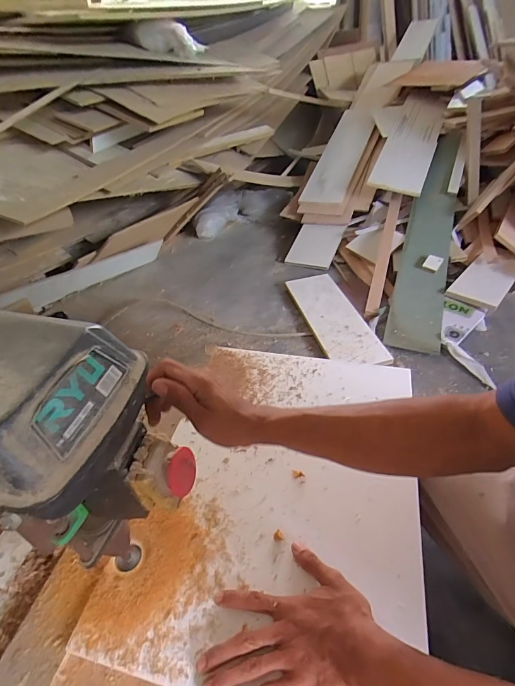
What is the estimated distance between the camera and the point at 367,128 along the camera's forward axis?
1672 millimetres

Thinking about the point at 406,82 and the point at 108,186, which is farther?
the point at 406,82

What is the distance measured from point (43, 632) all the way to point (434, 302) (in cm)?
118.8

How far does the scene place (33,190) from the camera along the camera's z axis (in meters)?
1.01

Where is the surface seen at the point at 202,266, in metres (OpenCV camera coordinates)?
(-0.220, -0.306, 1.510)

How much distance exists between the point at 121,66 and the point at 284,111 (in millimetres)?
802

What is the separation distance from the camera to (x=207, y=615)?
43.8 centimetres

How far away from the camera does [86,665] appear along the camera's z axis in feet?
1.40

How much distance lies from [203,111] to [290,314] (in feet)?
2.44

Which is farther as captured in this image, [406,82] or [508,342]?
[406,82]

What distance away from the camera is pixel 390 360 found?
1.04m

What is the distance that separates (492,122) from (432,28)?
1.05 metres

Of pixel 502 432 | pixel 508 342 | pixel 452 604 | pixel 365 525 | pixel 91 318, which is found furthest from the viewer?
pixel 91 318

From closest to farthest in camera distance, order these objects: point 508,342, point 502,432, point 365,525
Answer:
1. point 502,432
2. point 365,525
3. point 508,342

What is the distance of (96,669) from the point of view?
0.42m

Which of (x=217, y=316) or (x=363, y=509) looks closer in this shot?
(x=363, y=509)

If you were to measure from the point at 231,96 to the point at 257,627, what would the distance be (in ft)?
5.05

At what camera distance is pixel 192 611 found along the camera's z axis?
1.455ft

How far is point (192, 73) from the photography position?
1265 millimetres

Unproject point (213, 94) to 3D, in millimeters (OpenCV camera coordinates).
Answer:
(-148, -835, 1273)

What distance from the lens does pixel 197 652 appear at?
1.356ft

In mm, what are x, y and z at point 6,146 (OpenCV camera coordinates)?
(-759, -594, 1144)

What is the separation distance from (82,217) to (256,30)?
119.2cm
